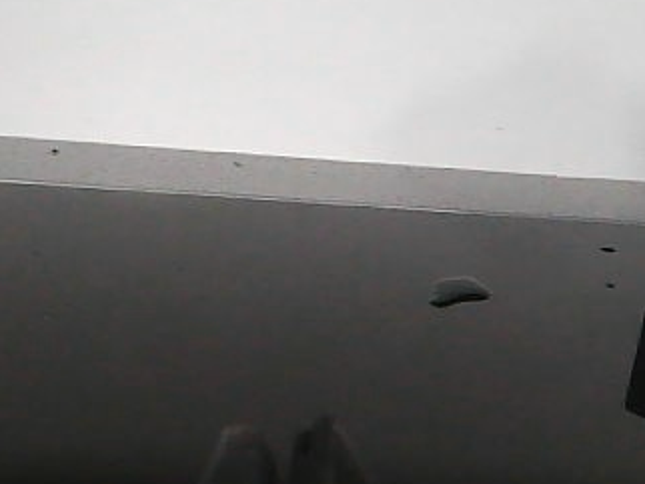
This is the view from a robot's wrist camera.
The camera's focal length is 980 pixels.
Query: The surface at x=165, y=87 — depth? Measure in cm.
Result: 55.0 centimeters
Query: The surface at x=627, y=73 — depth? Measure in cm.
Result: 57.7 centimeters
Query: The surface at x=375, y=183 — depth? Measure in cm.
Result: 54.1 centimeters
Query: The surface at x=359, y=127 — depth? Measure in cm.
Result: 57.2 centimeters
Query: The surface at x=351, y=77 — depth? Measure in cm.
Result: 56.0 centimeters
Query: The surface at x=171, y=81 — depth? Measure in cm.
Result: 54.9 centimeters
